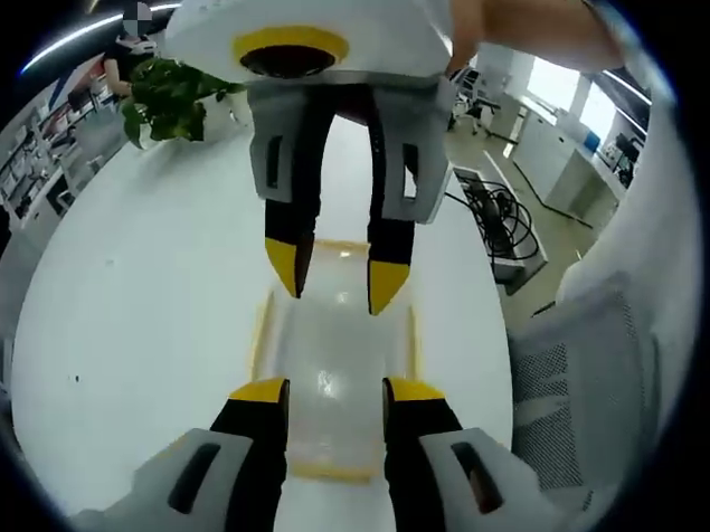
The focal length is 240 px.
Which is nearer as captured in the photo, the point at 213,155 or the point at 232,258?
the point at 232,258

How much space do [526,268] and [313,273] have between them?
0.437m

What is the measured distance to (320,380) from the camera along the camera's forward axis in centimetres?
20.2

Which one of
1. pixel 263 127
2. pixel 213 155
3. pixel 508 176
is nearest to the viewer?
pixel 263 127

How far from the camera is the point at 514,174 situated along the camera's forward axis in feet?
6.670

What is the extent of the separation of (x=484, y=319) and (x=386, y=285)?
18.3 cm

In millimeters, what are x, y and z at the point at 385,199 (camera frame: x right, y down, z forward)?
(13, -29, 100)

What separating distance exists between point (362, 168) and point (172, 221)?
345 millimetres

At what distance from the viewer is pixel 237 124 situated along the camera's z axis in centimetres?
44.4

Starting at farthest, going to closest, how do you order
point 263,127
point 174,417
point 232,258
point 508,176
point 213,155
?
point 508,176 → point 213,155 → point 232,258 → point 174,417 → point 263,127

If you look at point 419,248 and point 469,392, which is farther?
point 419,248

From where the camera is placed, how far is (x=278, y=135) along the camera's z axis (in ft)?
0.311

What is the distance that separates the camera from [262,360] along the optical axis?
8.21 inches

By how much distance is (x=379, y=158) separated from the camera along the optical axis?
0.308 feet

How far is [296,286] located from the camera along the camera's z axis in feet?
0.470

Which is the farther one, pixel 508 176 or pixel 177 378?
pixel 508 176

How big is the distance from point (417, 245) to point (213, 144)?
53.9 centimetres

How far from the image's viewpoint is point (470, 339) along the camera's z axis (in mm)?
228

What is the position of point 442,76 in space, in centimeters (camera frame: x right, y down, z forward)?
(3.3, -7.1, 6.3)

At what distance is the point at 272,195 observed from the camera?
0.363 feet

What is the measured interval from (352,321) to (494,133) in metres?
3.625

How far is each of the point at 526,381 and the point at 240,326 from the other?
0.336m

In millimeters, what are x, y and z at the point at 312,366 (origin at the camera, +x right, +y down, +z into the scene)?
(-40, 96, 210)
